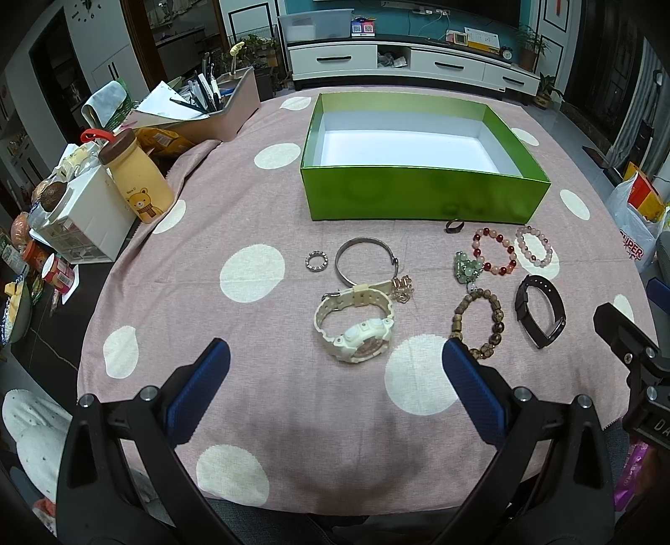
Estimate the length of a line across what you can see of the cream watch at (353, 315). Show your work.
Real span ≈ 6.1 cm
Endpoints: (345, 289), (367, 359)
Apparent span = √((367 - 345)² + (359 - 289)²) = 73 px
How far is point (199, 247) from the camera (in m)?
0.277
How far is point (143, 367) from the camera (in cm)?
20.0
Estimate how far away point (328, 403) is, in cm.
18.4
